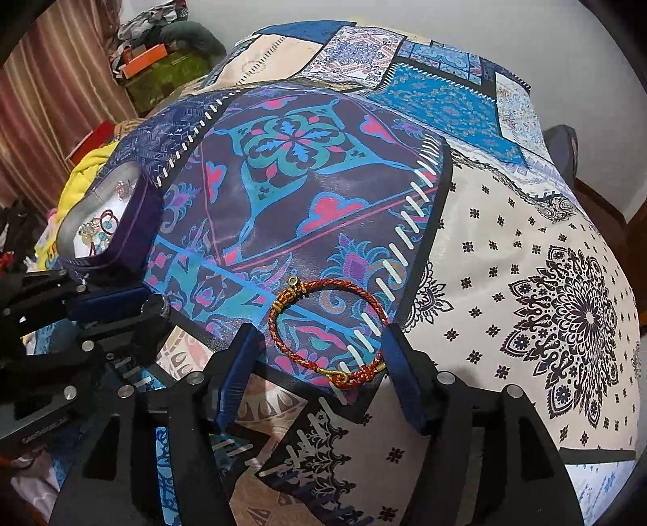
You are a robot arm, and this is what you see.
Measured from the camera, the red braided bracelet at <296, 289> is 13 centimetres away.
